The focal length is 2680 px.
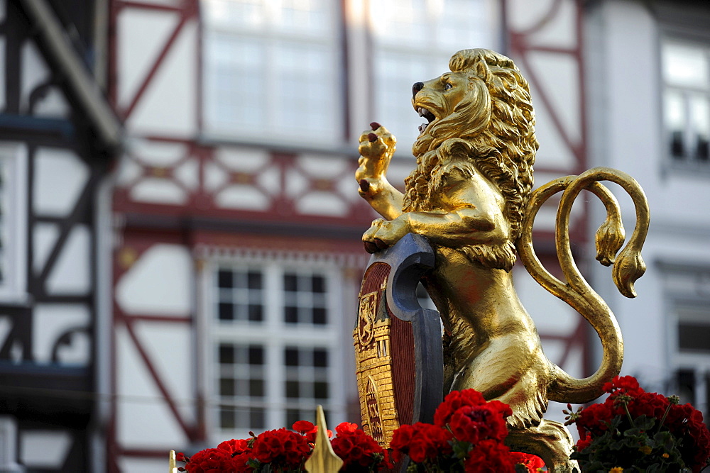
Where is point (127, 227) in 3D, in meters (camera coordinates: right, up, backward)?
(-2.09, 0.08, -24.53)

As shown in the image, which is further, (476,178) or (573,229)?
(573,229)

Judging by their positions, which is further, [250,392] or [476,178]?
[250,392]

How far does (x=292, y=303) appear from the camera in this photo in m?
25.5

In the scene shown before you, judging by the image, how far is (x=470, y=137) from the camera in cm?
800

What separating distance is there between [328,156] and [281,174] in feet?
1.89

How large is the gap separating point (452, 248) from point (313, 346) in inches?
694

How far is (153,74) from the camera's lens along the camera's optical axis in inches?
993

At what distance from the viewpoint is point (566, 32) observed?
1134 inches

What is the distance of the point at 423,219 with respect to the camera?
778cm

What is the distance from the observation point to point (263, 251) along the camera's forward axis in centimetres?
2537

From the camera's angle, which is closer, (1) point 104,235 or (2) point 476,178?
(2) point 476,178

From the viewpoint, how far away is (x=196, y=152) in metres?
25.3

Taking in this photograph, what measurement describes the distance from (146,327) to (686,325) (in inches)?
268

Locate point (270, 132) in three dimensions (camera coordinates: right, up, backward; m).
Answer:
(-0.83, 1.02, -26.20)

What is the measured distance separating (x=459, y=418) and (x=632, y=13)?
22.8 m

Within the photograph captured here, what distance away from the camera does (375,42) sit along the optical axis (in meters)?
27.2

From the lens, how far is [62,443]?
2280cm

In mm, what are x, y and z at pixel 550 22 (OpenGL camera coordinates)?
(2097, 2299, -28703)

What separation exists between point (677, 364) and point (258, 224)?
202 inches

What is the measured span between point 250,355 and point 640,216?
16.9m
